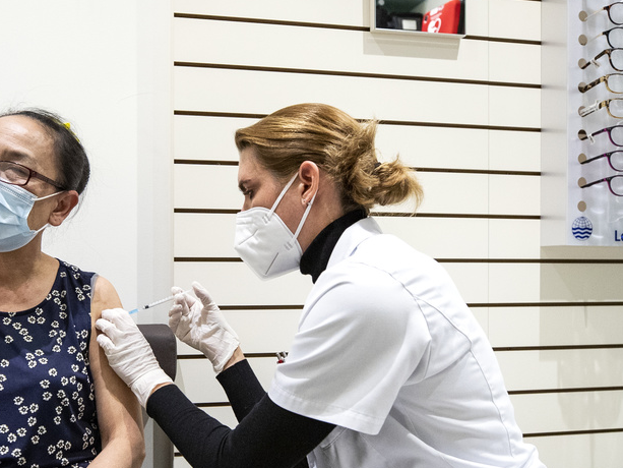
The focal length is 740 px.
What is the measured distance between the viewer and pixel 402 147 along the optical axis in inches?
97.2

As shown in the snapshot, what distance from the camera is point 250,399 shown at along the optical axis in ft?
5.65

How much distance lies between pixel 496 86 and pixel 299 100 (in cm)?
70

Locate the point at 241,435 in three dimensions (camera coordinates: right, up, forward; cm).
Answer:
(-13, -37, 133)

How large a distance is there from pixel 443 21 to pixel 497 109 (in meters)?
0.34

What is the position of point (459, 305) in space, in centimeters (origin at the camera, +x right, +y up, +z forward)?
(27, -13, 139)

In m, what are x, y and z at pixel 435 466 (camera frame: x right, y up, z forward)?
(0.22, -0.41, 1.31)

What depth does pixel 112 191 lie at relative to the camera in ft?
7.36

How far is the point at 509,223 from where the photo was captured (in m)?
2.58

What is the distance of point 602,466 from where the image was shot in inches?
104

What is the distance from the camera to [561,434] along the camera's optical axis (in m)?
2.60

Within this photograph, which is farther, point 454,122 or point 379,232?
point 454,122

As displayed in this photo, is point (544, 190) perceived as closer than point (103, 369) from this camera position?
No

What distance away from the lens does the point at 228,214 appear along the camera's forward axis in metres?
2.27

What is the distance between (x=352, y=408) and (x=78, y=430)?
741 millimetres

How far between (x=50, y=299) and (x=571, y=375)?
1.80m

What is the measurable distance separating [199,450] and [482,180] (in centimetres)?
152

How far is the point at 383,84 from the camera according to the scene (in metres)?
2.46

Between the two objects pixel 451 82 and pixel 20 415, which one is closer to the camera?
pixel 20 415

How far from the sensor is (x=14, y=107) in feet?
7.11

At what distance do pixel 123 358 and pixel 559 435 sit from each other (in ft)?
5.42
